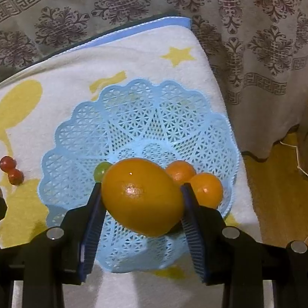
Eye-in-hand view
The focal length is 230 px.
How far away does the smooth orange @ x=142, y=197 sit from the point where this was shot? Roughly is fine.
Answer: around 100 millimetres
Tell me how wide the smooth orange @ x=142, y=197 is. Roughly is fine.
Answer: around 43 millimetres
